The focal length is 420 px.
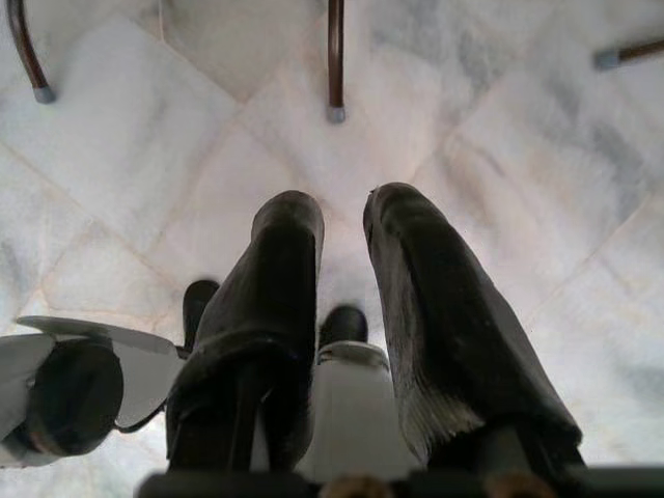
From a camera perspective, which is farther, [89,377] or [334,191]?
[334,191]

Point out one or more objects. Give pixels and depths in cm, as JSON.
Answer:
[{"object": "floor", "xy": [499, 125], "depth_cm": 64.2}]

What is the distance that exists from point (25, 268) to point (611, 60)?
3.216 ft

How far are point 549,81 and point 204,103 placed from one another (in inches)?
21.19

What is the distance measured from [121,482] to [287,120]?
64.5 centimetres

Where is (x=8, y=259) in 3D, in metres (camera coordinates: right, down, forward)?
(-0.527, 0.023, 0.680)

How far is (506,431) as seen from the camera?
0.073 meters

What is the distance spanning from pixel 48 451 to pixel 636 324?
758 mm

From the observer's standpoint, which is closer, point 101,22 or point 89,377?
point 89,377

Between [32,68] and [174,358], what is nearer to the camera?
[174,358]

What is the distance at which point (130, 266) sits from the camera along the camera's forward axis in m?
0.670

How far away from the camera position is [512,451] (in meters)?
0.070

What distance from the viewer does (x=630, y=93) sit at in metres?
0.636

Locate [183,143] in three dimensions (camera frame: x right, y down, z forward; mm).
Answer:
(-234, -162, 660)

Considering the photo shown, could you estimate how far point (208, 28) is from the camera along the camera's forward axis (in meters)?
0.657

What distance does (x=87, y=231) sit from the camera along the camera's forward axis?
2.203ft

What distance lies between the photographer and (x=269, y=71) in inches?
25.65

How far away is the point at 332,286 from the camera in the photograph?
65.4cm
